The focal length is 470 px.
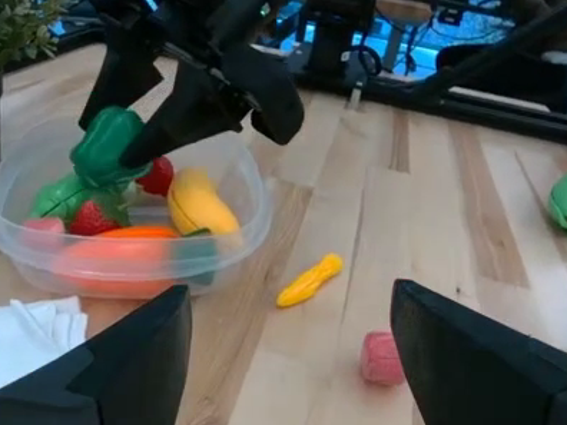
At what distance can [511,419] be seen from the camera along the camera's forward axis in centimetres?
6.7

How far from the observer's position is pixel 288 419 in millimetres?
232

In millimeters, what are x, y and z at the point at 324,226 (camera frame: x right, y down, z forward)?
(33, 12, 385)

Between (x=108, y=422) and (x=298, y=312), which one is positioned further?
(x=298, y=312)

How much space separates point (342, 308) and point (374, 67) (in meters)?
0.512

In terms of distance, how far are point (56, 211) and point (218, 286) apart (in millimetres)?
118

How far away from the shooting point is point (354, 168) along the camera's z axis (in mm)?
488

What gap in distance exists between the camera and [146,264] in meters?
0.247

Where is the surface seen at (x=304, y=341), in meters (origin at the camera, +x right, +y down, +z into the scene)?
(0.012, 0.077, 0.277)

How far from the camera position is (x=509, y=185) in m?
0.518

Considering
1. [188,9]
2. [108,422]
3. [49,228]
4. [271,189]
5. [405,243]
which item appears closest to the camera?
[108,422]

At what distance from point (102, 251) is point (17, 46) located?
0.569 ft

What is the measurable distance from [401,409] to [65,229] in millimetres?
230

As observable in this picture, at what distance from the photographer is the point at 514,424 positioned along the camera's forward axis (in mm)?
66

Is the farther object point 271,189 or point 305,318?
point 271,189

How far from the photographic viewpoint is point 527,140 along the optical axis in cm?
65.2

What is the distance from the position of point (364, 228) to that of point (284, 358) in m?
0.162

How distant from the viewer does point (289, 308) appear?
0.298m

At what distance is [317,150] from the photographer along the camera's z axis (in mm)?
508

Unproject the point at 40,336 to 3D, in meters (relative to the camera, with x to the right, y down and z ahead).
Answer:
(-0.120, 0.062, 0.219)

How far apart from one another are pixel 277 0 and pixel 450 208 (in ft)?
0.835

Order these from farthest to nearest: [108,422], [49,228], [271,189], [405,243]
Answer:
[271,189], [405,243], [49,228], [108,422]

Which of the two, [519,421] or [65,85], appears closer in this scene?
[519,421]
